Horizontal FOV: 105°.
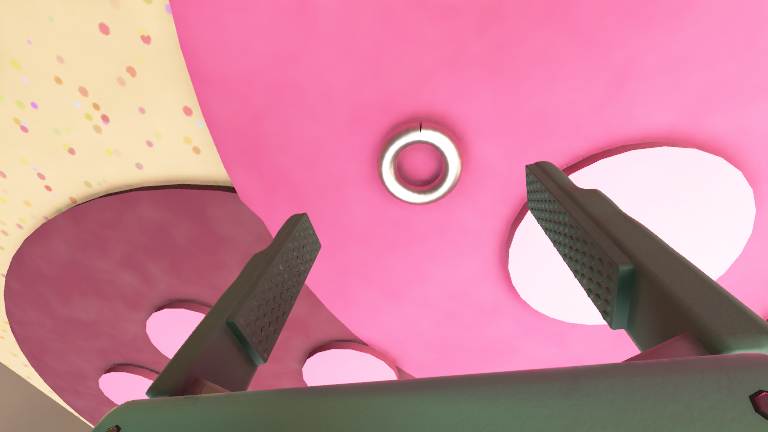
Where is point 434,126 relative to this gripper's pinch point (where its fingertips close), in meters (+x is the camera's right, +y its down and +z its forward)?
(0.023, -0.062, 0.069)

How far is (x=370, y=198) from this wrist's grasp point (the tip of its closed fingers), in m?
0.119

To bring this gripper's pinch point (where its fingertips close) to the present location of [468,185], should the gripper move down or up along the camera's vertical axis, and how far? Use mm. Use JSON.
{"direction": "up", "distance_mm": 22}

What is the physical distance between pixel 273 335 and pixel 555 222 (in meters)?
0.108

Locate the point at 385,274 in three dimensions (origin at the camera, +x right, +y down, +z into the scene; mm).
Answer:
(2, 59, 304)

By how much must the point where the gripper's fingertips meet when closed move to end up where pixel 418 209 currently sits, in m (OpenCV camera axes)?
(0.017, -0.003, 0.117)

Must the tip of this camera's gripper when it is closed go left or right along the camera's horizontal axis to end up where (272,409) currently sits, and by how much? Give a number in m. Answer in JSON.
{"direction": "left", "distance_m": 0.032}

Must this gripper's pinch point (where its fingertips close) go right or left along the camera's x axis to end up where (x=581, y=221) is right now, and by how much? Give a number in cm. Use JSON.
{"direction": "right", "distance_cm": 4.4}

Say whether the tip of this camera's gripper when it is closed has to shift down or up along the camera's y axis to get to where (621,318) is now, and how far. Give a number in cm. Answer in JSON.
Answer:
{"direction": "down", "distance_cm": 2.9}

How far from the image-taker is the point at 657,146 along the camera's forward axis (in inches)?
8.19

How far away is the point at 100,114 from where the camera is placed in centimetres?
26.9

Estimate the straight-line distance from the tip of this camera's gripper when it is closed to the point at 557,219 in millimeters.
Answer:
63

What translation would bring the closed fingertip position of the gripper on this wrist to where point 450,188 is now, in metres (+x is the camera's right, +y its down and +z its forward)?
(0.038, -0.019, 0.088)

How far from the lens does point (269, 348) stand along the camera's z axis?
0.105 m

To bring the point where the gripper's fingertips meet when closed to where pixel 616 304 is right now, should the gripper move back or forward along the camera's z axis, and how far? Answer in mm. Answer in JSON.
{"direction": "back", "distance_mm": 71}

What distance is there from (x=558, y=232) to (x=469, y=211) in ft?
0.509

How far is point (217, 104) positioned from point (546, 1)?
9.38 inches

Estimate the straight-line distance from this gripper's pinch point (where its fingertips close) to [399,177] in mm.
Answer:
98

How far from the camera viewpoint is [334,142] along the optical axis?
0.785 feet

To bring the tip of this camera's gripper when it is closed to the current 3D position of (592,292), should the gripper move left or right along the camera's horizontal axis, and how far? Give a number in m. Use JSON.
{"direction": "right", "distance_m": 0.046}
